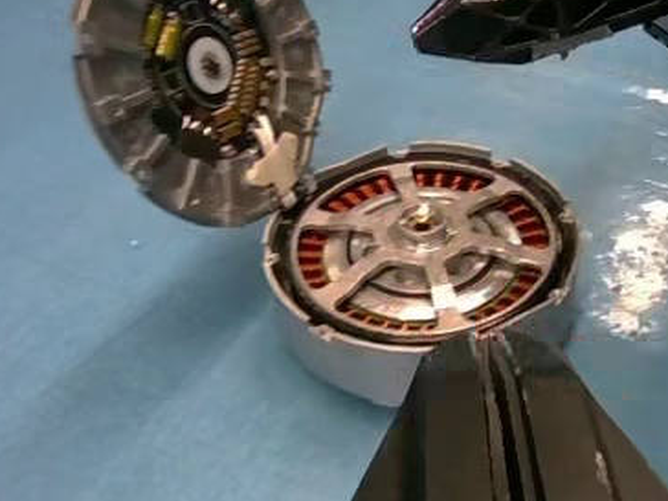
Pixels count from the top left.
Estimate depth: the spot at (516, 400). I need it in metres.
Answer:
Around 0.079 m
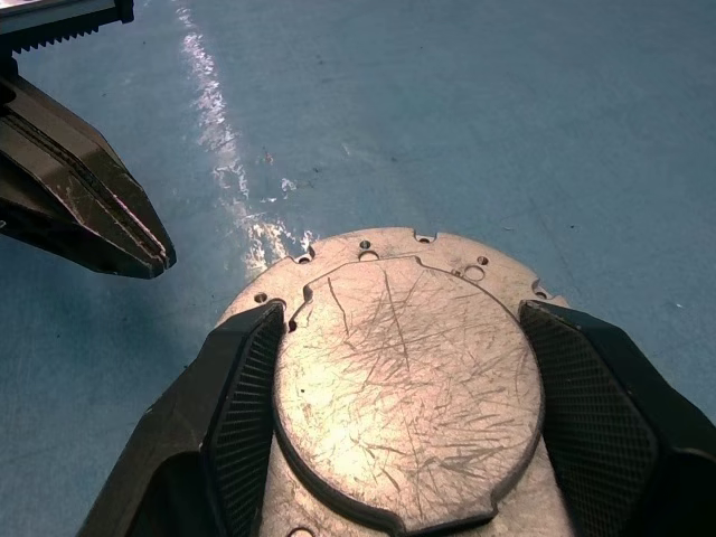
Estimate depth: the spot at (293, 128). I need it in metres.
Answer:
Around 0.224 m
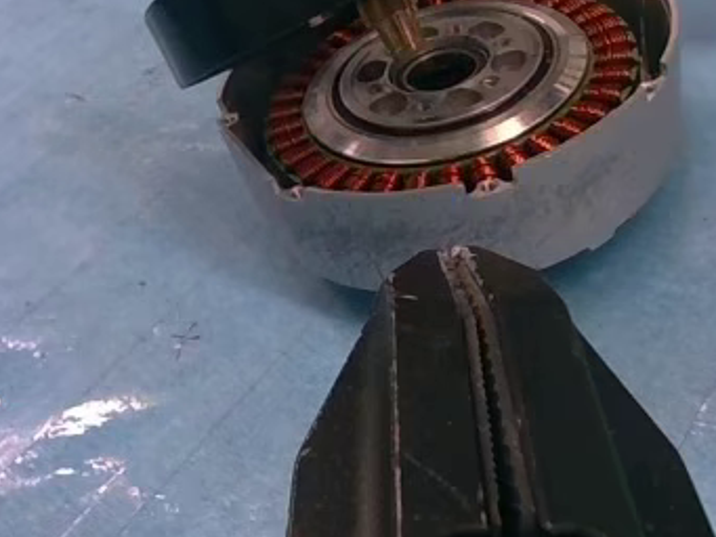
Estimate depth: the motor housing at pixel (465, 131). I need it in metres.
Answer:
Around 0.156 m
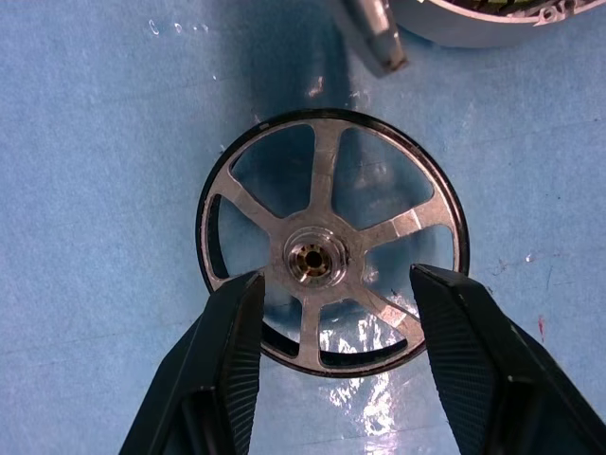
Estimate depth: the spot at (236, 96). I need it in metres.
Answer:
Around 0.128 m
